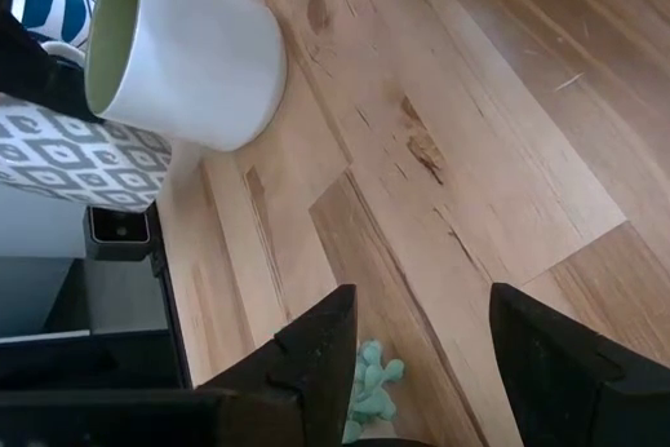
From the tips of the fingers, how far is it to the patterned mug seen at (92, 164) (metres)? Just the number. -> 0.278
